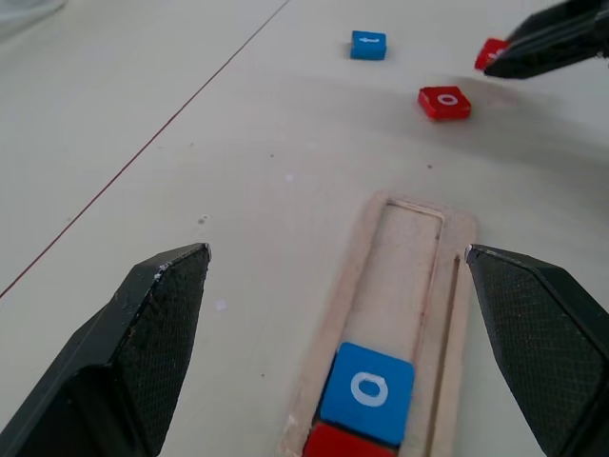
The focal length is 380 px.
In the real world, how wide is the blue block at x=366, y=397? Approx. 0.031 metres.
